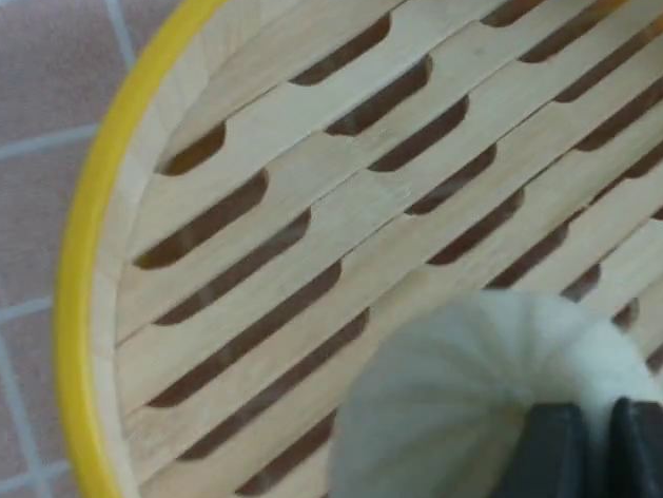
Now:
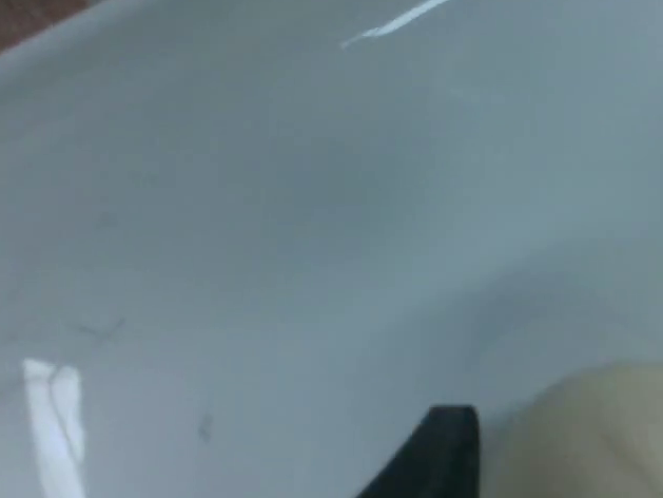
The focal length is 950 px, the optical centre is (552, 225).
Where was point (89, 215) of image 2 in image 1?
out of view
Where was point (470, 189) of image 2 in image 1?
out of view
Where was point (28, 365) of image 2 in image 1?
out of view
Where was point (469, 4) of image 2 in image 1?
out of view
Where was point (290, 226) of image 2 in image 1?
out of view
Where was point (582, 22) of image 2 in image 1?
out of view
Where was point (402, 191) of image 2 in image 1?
out of view
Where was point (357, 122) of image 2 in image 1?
out of view
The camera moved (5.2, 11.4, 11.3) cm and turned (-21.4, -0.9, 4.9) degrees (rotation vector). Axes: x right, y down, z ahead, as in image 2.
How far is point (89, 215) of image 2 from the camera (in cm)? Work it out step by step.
Match in image 1: out of view, so can't triangulate
Depth by eye ≈ 14.4 cm
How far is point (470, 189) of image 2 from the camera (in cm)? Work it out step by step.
Match in image 1: out of view, so can't triangulate
Depth by eye ≈ 16.4 cm
